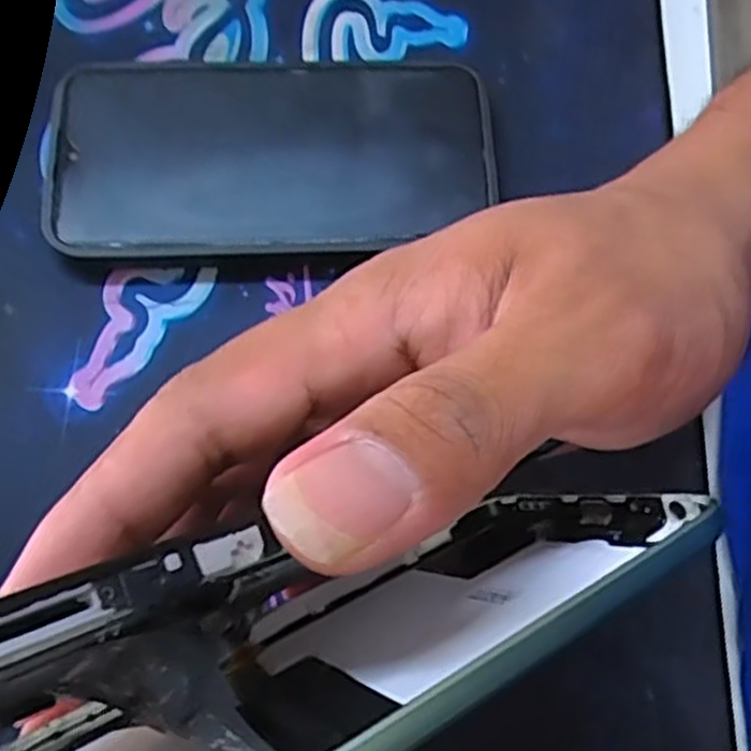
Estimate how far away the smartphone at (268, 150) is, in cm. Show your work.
Edge pixels: (47, 161), (494, 161)
Actual size parallel to the image plane ≈ 16.2 cm
Size in pixels = 494 − 47 = 447 px
Focal length ≈ 800 px
Depth = focal length × actual size ÷ size in pixels = 800 × 16.2 ÷ 447 = 29.0 cm
